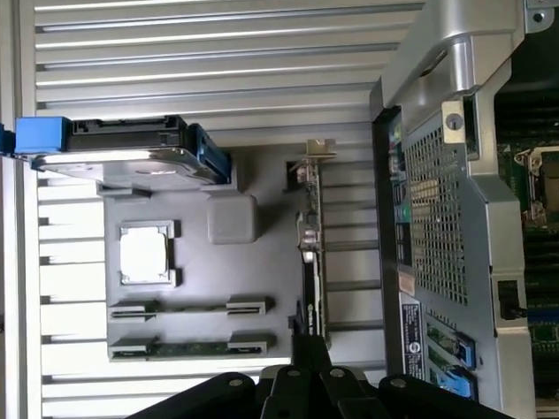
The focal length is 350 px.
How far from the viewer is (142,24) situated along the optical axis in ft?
1.203

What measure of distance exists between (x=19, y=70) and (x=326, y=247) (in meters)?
0.374

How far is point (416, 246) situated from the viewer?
0.279 meters

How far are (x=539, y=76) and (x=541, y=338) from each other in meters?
0.237

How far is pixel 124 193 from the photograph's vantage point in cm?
30.9

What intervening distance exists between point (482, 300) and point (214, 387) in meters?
0.153

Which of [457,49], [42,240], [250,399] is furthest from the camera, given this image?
[42,240]

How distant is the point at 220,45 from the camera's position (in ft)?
1.188

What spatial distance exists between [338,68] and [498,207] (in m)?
0.236

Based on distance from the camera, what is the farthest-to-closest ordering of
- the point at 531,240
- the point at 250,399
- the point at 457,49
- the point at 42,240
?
the point at 42,240, the point at 531,240, the point at 457,49, the point at 250,399

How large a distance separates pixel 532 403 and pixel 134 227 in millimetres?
322

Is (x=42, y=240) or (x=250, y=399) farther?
(x=42, y=240)

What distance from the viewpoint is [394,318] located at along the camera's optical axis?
32.5cm

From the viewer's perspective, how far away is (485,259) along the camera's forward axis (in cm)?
17.8

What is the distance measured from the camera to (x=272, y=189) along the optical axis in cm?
34.4

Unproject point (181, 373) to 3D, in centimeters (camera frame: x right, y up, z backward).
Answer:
(-9.7, -16.3, -34.2)

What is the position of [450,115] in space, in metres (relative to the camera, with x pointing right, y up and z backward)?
(0.095, 0.052, -0.193)

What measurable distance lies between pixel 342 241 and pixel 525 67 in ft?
0.701

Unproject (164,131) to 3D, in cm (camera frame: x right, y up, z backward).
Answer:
(-6.5, 4.4, -19.8)

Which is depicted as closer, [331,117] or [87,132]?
[87,132]

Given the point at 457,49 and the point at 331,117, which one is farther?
the point at 331,117

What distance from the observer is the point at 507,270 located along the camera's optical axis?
0.173 metres

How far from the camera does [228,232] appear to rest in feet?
0.666
